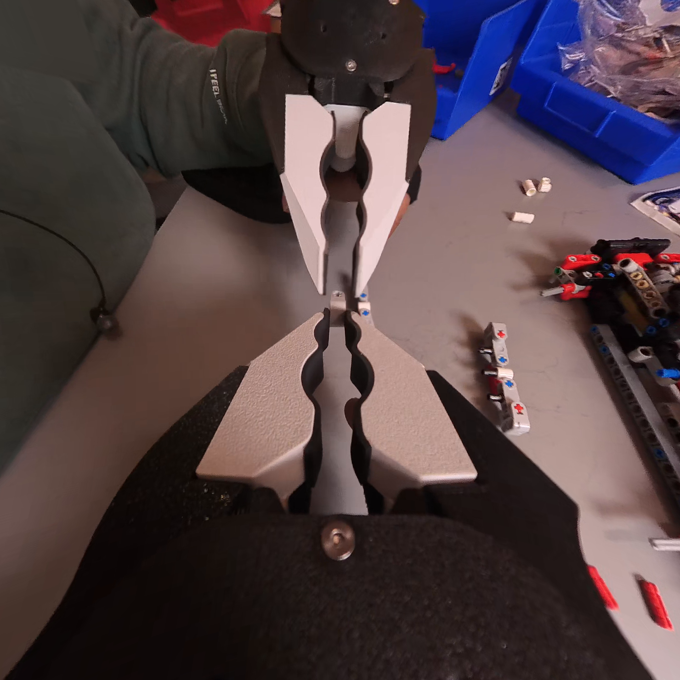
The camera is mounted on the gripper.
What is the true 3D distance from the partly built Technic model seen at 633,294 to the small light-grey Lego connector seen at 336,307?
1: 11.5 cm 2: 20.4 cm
2

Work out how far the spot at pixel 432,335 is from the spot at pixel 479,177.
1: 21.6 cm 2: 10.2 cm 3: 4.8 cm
1

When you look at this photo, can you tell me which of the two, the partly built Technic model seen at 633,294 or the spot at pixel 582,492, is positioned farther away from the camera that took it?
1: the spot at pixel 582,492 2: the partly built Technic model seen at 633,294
2

